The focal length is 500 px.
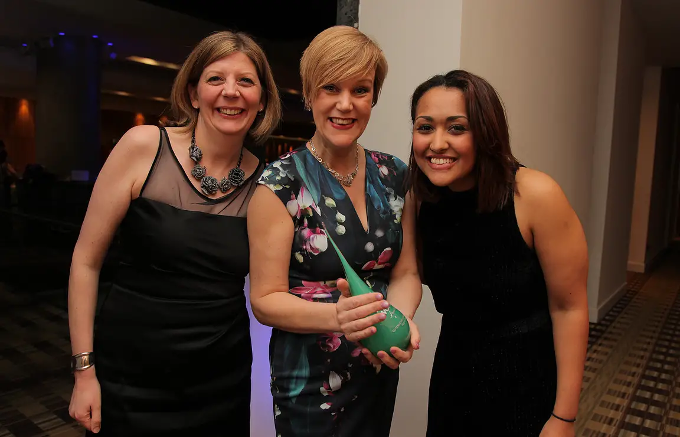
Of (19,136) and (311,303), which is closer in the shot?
(311,303)

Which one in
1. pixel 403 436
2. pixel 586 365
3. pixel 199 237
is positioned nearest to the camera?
pixel 199 237

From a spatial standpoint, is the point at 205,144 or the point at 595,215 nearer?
the point at 205,144

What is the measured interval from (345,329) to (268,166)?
0.44m

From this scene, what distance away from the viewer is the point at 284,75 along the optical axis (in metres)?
1.82

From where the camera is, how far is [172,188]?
4.35 feet

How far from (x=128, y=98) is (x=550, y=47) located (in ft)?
8.25

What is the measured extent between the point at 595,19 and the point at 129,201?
4510 millimetres

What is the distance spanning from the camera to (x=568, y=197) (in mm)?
3943

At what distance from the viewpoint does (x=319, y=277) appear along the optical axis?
1.19 metres

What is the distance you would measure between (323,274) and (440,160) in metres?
0.39

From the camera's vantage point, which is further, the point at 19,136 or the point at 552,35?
the point at 552,35

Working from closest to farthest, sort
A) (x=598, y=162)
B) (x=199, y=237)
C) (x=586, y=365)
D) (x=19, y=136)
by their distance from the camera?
(x=199, y=237) → (x=19, y=136) → (x=586, y=365) → (x=598, y=162)

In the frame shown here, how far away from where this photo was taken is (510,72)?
2523mm

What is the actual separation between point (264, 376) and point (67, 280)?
1.10 metres

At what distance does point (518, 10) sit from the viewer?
2.55m

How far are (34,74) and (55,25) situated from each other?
0.66 feet

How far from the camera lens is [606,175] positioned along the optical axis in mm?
4852

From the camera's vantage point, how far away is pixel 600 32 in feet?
15.4

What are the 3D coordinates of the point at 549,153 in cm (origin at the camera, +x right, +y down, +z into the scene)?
(138, -43, 331)

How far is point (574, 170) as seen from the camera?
13.5 feet

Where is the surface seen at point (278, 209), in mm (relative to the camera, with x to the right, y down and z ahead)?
(-140, -21, 1139)

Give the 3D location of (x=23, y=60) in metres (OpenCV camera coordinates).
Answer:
(-1.19, -0.59, 1.88)
